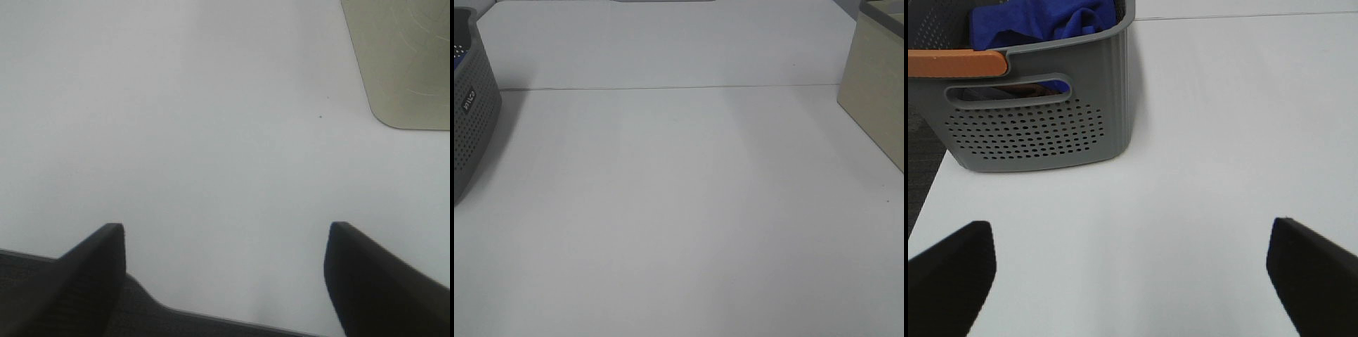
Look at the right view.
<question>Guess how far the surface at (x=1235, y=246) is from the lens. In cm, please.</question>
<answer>Approximately 42.1cm.</answer>
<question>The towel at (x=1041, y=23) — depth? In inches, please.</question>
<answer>Depth: 18.8in.</answer>
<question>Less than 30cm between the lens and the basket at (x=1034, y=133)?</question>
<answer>No.</answer>
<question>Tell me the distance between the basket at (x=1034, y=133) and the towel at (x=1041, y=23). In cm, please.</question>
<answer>The distance is about 13.7cm.</answer>
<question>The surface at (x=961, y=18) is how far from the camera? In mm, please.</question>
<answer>The depth is 530mm.</answer>
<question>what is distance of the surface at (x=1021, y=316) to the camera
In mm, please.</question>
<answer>382mm from the camera.</answer>
